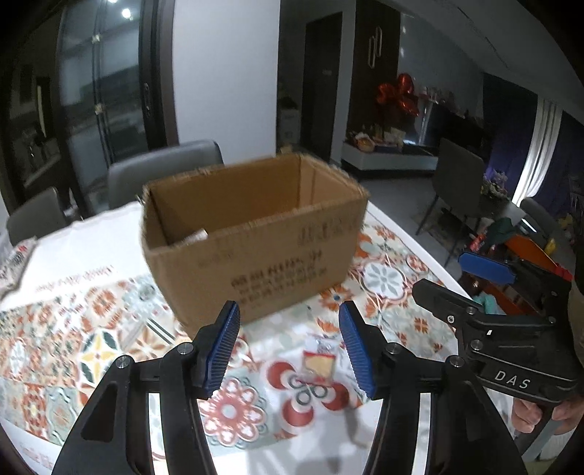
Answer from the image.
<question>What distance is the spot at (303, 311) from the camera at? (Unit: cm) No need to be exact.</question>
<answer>30 centimetres</answer>
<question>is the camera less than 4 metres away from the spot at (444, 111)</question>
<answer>yes</answer>
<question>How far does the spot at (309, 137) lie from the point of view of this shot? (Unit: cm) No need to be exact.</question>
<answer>311 centimetres</answer>
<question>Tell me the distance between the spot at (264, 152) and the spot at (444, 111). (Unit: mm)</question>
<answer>3053 millimetres</answer>
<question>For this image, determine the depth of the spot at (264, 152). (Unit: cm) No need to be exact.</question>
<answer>134 centimetres</answer>
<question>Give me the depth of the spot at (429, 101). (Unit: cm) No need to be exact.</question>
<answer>217 centimetres</answer>
